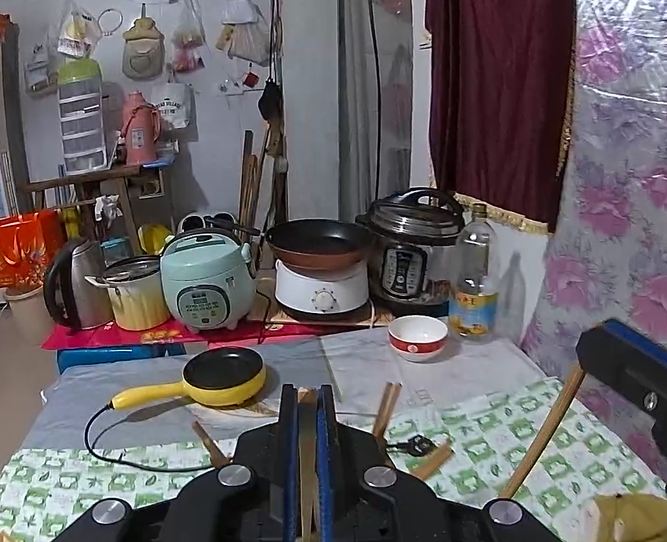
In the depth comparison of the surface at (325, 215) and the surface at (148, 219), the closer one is the surface at (148, 219).
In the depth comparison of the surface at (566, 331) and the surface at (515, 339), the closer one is the surface at (566, 331).
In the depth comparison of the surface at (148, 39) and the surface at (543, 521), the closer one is the surface at (543, 521).
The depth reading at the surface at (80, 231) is 1.80 meters.
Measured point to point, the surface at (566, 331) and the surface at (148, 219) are 2.01 meters apart.
